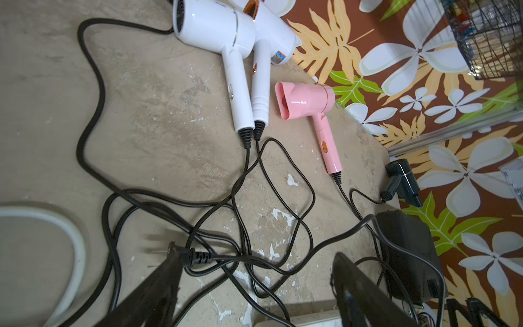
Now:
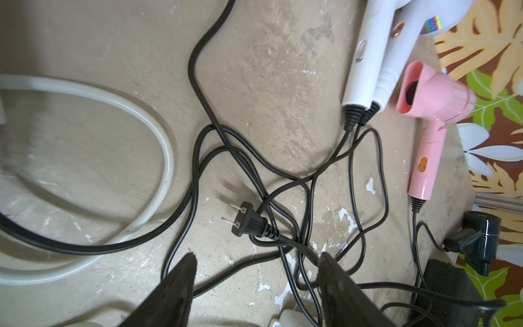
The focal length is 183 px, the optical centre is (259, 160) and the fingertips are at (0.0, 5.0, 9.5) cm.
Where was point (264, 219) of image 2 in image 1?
[192, 249]
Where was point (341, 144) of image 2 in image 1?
[247, 160]
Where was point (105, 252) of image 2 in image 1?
out of view
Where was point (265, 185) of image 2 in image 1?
[190, 221]
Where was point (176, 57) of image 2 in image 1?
[63, 154]
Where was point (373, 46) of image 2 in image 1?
[237, 86]
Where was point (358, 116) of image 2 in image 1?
[250, 135]
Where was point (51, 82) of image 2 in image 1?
out of view
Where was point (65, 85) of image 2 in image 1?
out of view
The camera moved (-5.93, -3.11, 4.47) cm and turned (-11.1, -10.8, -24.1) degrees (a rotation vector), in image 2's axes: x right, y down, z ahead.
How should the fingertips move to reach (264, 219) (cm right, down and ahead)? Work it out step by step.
Match in image 1: (192, 249)
Lens distortion: small
With the camera's turn undone = (192, 249) rotated by (11.1, 10.8, 24.1) degrees = (211, 182)
Parallax in x = 211 − 264 = -53 px
Pixels from centre = 211 − 259 = -48 px
Depth = (focal length × move right − pixels from centre × move ahead) ÷ parallax = (183 × (-5.93) − (-48) × 4.47) ÷ (-53) = (-1085.19 − (-214.56)) ÷ (-53) = -870.63 ÷ (-53) = 16.4 cm
Right of the camera ≈ 0.5 cm
Down from the camera ≈ 4.9 cm
Offset = (right, down, depth) − fingertips = (0.5, 4.9, 16.4) − (0.0, 5.0, 9.5) = (0.5, -0.1, 6.9) cm
Would the fingertips close on that exact spot? no
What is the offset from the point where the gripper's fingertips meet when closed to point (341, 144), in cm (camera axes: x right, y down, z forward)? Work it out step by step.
Match in image 1: (247, 160)
Lens distortion: small
With the camera's turn undone = (247, 160) rotated by (11.1, 10.8, 24.1) degrees = (289, 127)
Parallax in x = 289 − 341 = -52 px
Pixels from centre = 289 − 259 = 30 px
Depth = (focal length × move right − pixels from centre × move ahead) ÷ parallax = (183 × (-5.93) − 30 × 4.47) ÷ (-52) = (-1085.19 − 134.1) ÷ (-52) = -1219.29 ÷ (-52) = 23.4 cm
Right of the camera = (x − centre x) × depth ÷ focal length = (341 − 259) × 23.4 ÷ 183 = 10.5 cm
Down from the camera = (y − centre y) × depth ÷ focal length = (144 − 160) × 23.4 ÷ 183 = -2.0 cm
Offset = (right, down, depth) − fingertips = (10.5, -2.0, 23.4) − (0.0, 5.0, 9.5) = (10.5, -7.0, 13.9) cm
Would the fingertips close on that exact spot? no
